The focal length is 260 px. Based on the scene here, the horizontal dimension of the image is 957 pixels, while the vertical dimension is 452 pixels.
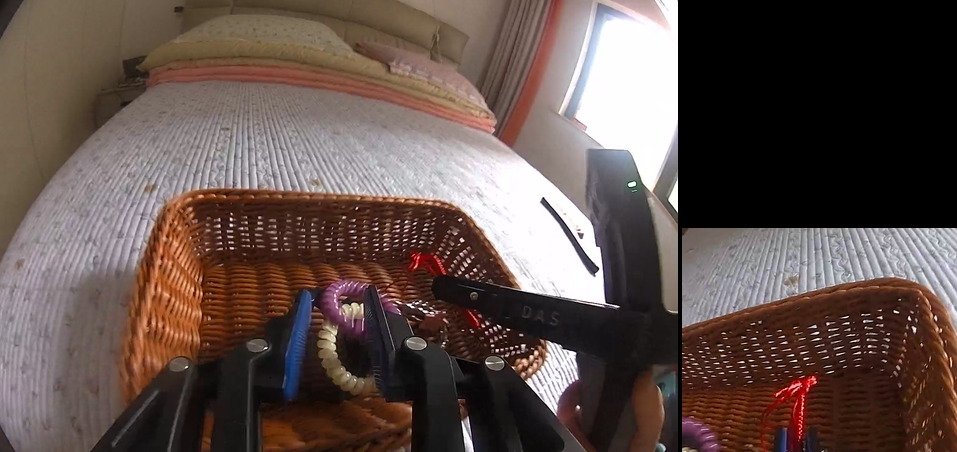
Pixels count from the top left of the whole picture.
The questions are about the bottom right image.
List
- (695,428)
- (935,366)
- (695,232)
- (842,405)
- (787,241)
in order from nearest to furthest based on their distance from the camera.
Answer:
(935,366), (695,428), (842,405), (787,241), (695,232)

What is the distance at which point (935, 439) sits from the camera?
108 mm

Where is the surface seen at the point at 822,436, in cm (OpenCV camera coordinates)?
(0.3, 6.4, 16.3)

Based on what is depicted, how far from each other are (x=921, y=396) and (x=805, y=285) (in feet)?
0.66

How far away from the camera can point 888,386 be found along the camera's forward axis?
171 millimetres

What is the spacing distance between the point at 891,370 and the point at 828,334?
0.05 meters

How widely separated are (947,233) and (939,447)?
302 millimetres

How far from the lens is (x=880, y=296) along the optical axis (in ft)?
0.51

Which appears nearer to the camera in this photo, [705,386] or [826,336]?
[826,336]

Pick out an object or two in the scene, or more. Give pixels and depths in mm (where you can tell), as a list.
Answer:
- red cord bracelet [797,405]
- brown wicker basket [942,363]: 111 mm

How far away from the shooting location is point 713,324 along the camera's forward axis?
18.7 cm

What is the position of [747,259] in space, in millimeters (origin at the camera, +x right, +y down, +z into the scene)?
(-114, -134, 396)

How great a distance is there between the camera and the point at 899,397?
163 millimetres

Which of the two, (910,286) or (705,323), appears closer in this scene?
(910,286)

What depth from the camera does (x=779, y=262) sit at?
355 mm

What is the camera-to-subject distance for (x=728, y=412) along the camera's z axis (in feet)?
0.63

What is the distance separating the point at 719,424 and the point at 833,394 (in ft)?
0.31

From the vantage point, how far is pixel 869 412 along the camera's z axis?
16.5 centimetres
